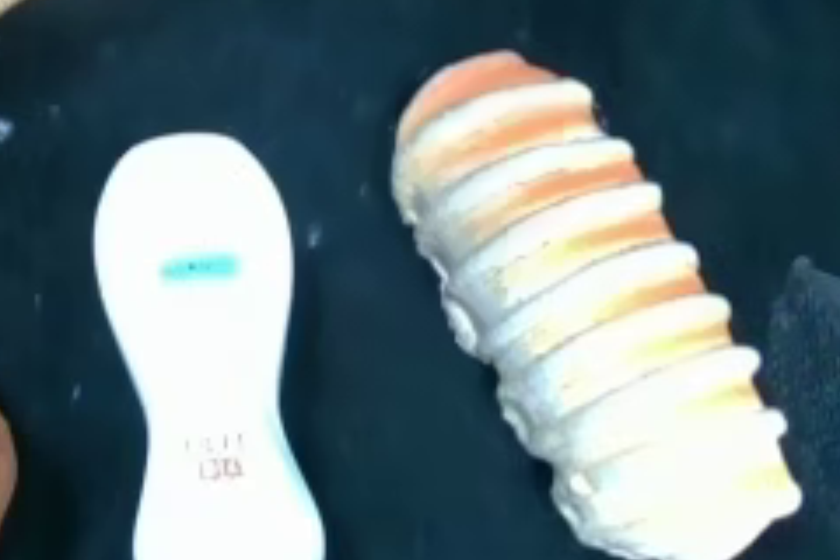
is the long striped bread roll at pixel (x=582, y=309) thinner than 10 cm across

Yes

